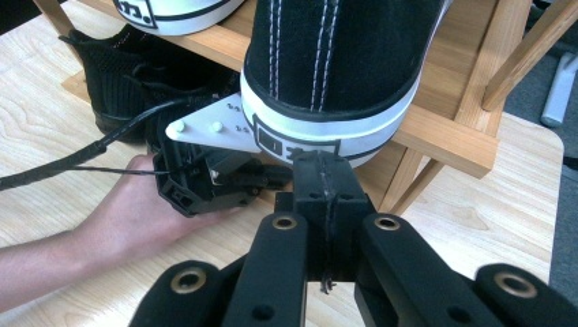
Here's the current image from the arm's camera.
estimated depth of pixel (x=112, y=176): 340 millimeters.
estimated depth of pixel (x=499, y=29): 189 millimeters.
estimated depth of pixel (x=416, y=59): 116 millimeters.
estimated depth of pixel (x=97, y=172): 342 millimeters.
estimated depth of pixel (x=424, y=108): 155 millimeters.
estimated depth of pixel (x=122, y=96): 304 millimeters.
